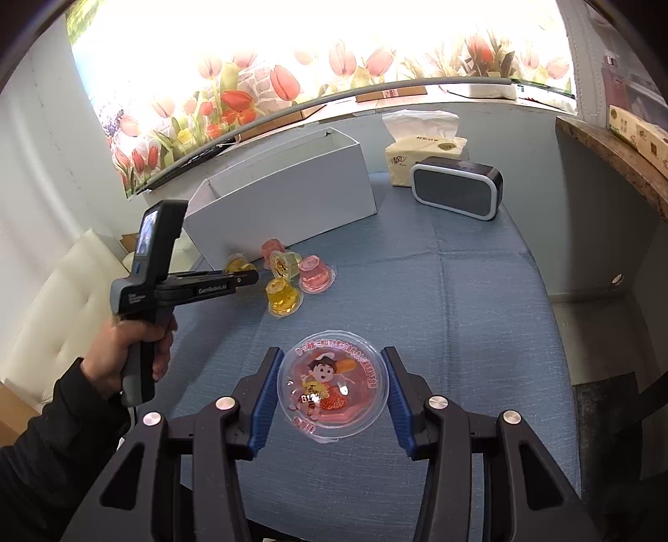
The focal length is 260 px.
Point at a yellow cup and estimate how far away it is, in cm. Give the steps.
Location: (284, 298)
Edge pixels: (266, 286), (295, 310)
Span in the image = sqrt((295 - 266)**2 + (310 - 286)**2) = 38 px
Physical span ~ 4.5 cm
Distance from the camera = focal length * physical span / span in the image = 260 * 4.5 / 38 = 30.8 cm
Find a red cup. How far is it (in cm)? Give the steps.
Location: (316, 275)
Edge pixels: (315, 255), (318, 292)
Span in the image = sqrt((318 - 315)**2 + (292 - 255)**2) = 37 px
Physical span ~ 4.4 cm
Distance from the camera = focal length * physical span / span in the image = 260 * 4.4 / 37 = 30.9 cm
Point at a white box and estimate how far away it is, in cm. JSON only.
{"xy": [307, 187], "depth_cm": 34.1}
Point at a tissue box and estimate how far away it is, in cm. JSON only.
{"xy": [402, 155], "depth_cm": 37.8}
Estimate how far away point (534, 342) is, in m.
0.181
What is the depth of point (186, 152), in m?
0.592
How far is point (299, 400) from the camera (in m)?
0.100
